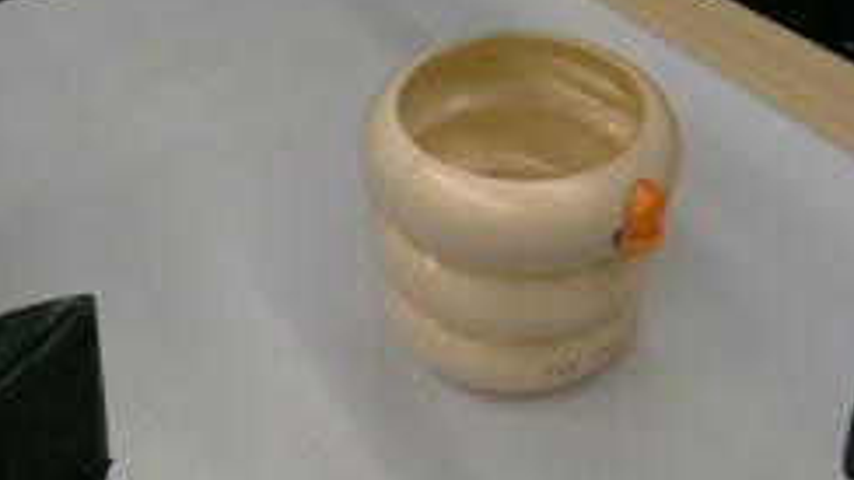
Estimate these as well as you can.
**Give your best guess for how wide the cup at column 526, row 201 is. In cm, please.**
roughly 8.8 cm

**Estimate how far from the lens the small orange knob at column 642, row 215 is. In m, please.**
roughly 0.218 m

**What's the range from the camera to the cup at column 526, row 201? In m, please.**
roughly 0.216 m

